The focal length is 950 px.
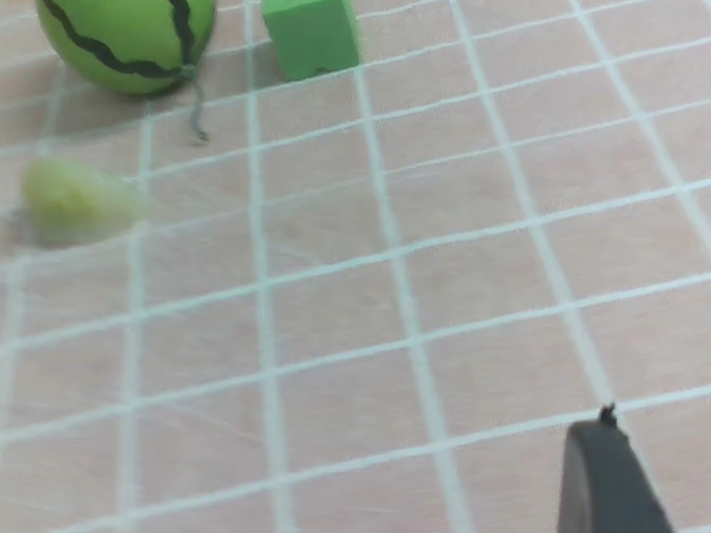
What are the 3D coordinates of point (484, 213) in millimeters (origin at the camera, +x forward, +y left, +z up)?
(333, -45, 18)

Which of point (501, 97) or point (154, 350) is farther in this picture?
point (501, 97)

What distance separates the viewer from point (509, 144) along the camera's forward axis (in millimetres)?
356

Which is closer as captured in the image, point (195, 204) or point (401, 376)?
point (401, 376)

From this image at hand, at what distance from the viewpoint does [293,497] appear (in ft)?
0.891

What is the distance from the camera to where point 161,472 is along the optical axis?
289 millimetres

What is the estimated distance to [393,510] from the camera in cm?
26.1

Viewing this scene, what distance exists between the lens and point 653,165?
1.084 ft

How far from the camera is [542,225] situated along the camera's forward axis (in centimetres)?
32.2

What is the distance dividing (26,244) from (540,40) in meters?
0.226

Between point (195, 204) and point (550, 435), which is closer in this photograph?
point (550, 435)

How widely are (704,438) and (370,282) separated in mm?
116

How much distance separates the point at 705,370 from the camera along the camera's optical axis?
26.9cm

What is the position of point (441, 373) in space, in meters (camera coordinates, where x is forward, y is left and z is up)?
(0.288, -0.026, -0.032)

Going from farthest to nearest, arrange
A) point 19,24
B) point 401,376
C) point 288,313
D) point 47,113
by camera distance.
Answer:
1. point 19,24
2. point 47,113
3. point 288,313
4. point 401,376

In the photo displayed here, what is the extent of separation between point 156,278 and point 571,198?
0.494 ft

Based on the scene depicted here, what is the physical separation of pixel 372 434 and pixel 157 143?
187 mm

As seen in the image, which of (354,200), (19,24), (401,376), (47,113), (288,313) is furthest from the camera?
(19,24)

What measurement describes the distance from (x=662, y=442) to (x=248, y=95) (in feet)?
0.788

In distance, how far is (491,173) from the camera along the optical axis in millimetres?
346

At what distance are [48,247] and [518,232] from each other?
18.4 cm

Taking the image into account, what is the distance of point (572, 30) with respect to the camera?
399 millimetres

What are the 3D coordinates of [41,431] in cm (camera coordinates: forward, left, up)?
(31.3, 10.3, -5.4)
